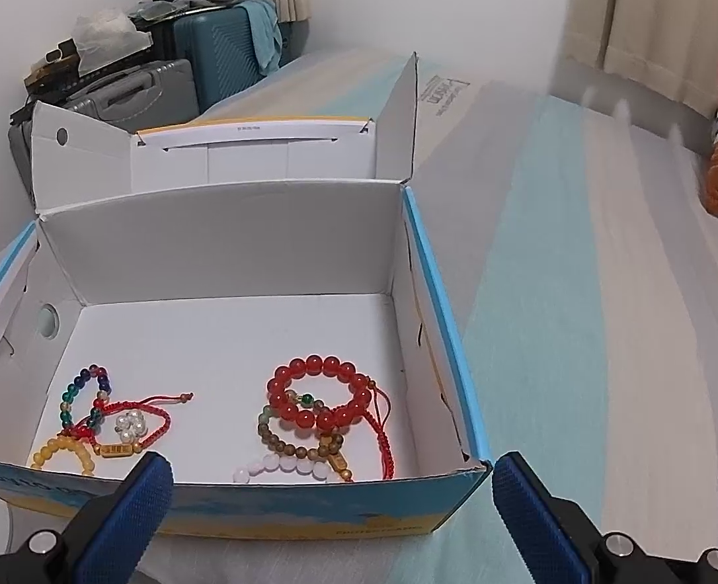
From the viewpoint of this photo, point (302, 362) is 32.2 cm away.
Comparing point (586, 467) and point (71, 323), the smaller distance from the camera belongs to point (586, 467).
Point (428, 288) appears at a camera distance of 24.1 cm.
